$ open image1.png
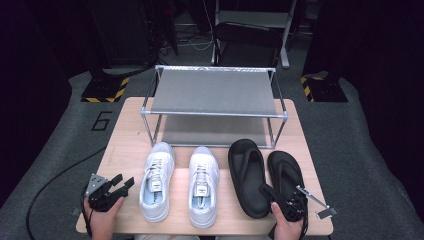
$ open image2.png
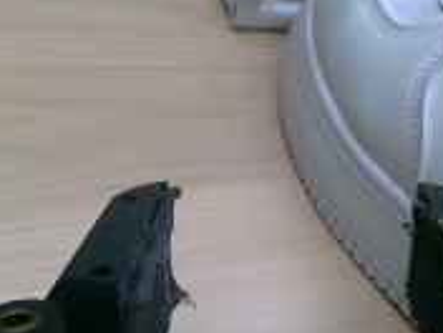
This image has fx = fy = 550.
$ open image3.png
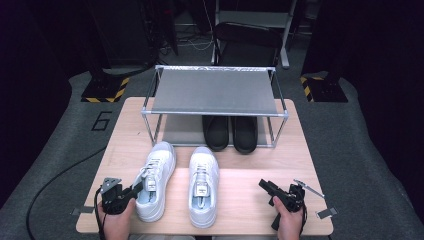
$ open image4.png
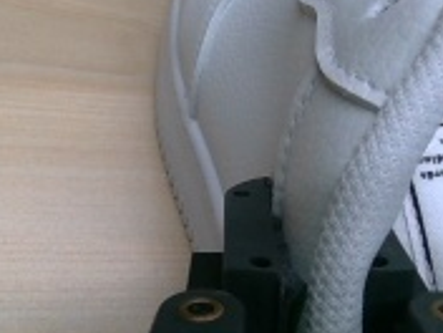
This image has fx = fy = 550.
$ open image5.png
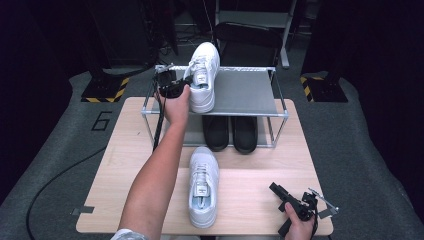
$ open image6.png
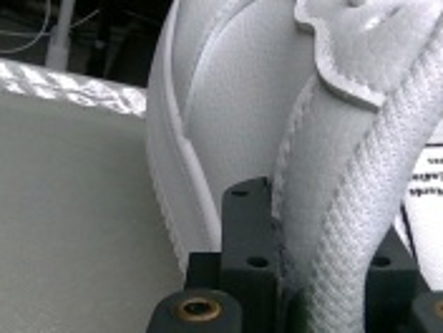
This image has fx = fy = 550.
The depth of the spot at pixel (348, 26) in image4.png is 9 cm.
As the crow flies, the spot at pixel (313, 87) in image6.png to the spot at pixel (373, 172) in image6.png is 2 cm.
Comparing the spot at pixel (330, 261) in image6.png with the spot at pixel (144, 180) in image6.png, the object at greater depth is the spot at pixel (144, 180) in image6.png.
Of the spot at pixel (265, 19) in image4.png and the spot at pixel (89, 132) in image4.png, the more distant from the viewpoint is the spot at pixel (89, 132) in image4.png.
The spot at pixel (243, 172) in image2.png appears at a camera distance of 19 cm.
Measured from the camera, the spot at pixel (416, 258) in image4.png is 10 cm away.
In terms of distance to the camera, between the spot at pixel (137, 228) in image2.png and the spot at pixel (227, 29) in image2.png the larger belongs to the spot at pixel (227, 29) in image2.png.
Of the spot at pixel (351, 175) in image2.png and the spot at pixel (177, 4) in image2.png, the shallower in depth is the spot at pixel (351, 175) in image2.png.
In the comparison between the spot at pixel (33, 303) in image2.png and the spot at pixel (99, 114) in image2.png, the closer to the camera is the spot at pixel (33, 303) in image2.png.
